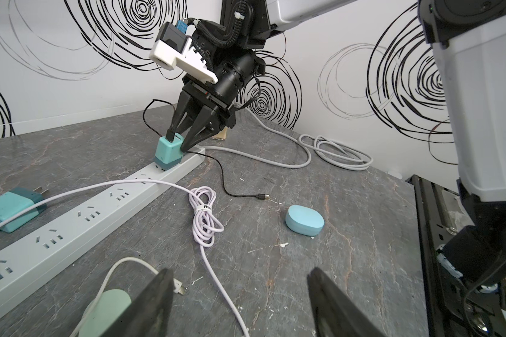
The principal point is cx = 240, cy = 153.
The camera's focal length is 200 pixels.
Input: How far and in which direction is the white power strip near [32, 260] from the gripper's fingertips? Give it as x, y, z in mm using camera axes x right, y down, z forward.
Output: [-206, 45, 106]
